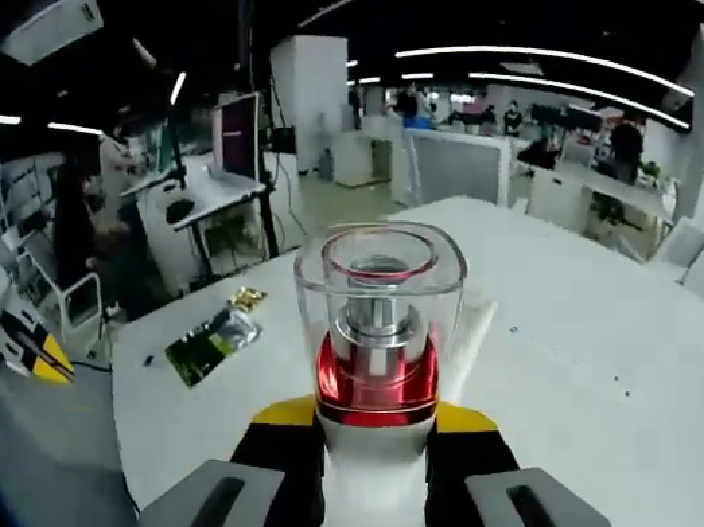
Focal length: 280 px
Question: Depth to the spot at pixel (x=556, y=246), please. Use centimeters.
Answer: 62.9 cm

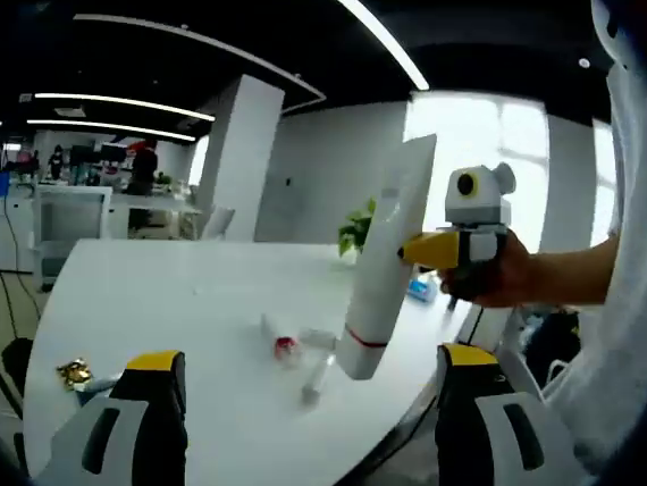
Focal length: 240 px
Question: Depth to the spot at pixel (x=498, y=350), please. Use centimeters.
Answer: 169.0 cm

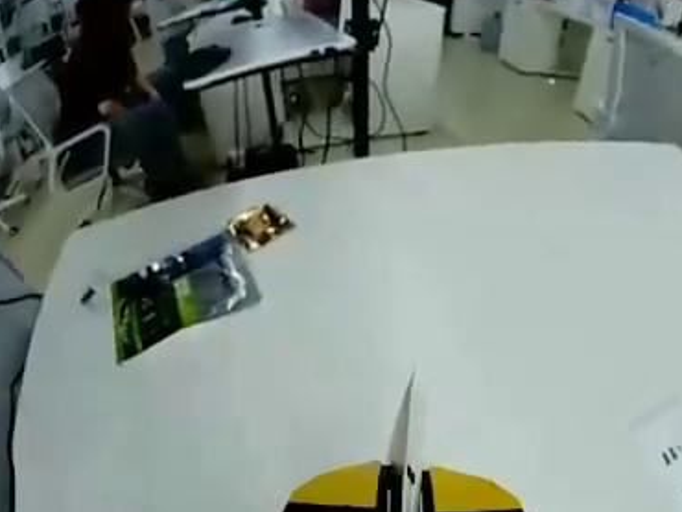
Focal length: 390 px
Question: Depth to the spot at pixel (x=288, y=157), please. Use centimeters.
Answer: 177.5 cm

